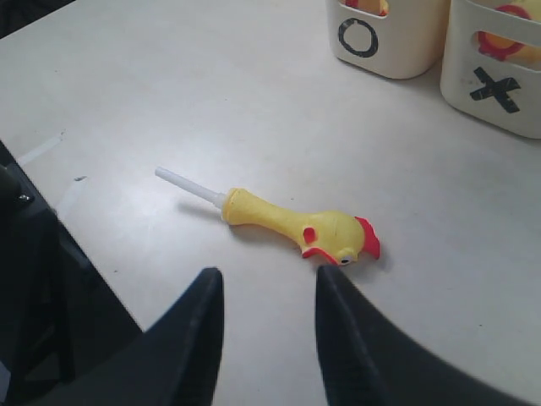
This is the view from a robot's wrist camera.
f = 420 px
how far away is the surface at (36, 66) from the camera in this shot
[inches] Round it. 29 in or so.
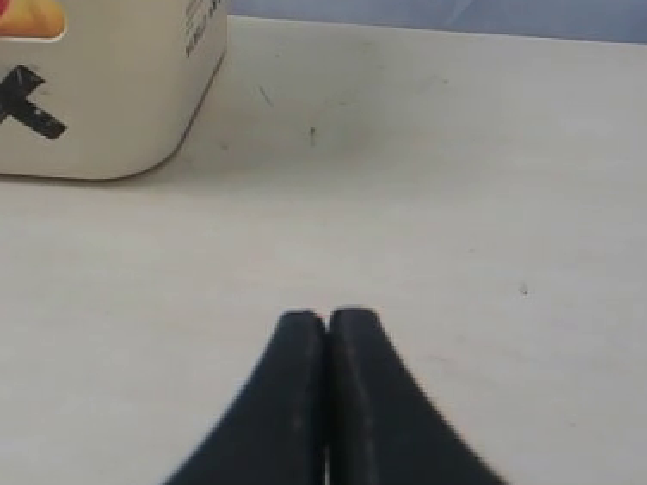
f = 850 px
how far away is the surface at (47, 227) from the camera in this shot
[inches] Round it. 18 in or so.
